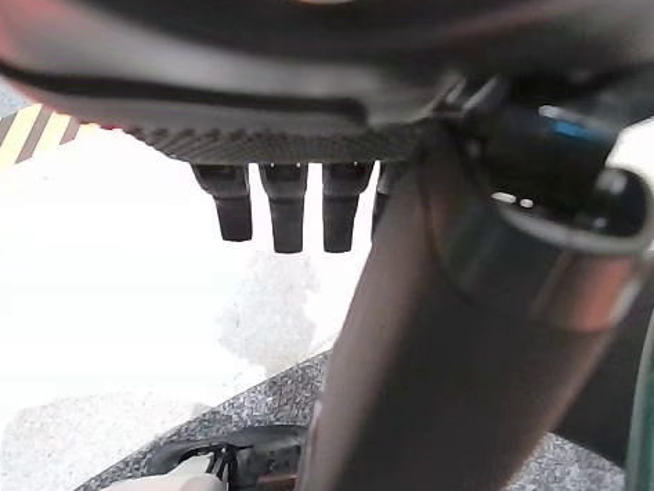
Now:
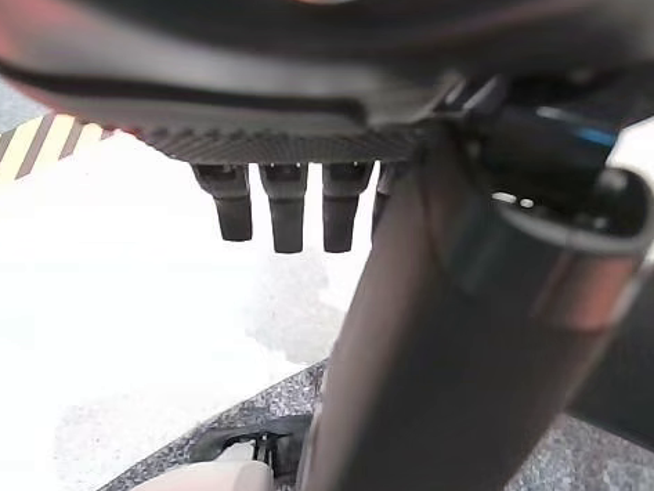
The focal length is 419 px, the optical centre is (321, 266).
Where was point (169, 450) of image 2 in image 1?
[125, 464]
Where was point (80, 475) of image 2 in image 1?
out of view
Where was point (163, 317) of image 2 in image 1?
[122, 325]
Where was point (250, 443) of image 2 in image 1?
[208, 455]
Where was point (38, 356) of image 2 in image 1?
out of view
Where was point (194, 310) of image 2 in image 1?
[154, 318]
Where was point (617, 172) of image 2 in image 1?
on the gripper
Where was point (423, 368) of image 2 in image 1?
moved
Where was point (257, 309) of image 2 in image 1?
[221, 316]
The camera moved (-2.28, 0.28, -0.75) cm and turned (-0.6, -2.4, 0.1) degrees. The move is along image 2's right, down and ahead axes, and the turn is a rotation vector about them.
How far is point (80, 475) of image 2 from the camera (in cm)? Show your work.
Match in image 1: out of view, so can't triangulate
Depth by eye ≈ 49.6 cm
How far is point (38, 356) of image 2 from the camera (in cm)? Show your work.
Match in image 1: out of view, so can't triangulate
Depth by eye ≈ 53.9 cm
